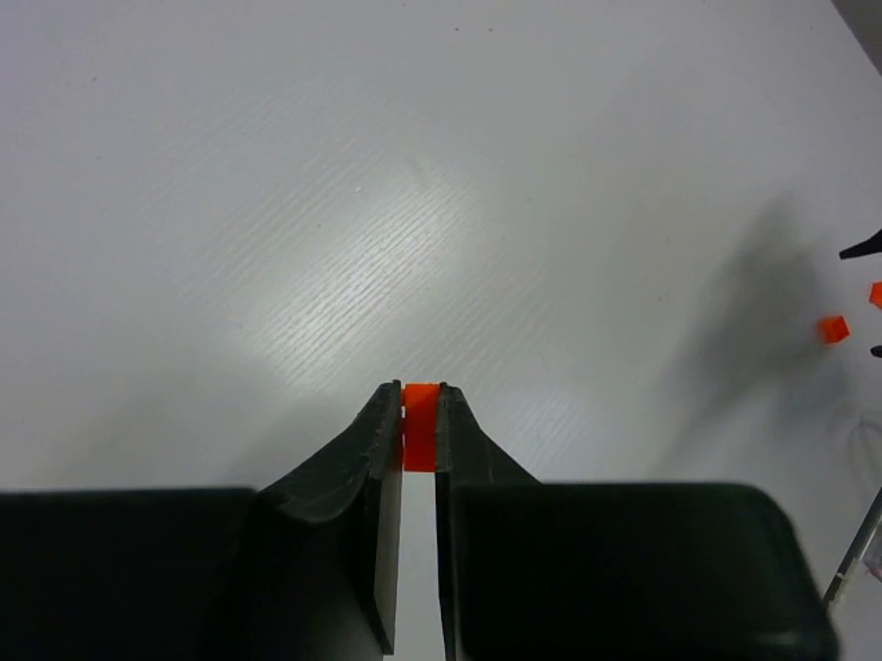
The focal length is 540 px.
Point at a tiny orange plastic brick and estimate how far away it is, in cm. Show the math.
Position in the image: (419, 438)
Endpoints: (421, 383), (421, 471)
Apparent size = 471 - 383 = 88 px
True size ~ 2.2 cm
Distance from the camera = focal length * true size / apparent size = 540 * 2.2 / 88 = 13.5 cm
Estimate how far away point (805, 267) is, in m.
0.398
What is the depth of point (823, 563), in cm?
37.6
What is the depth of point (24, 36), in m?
0.242
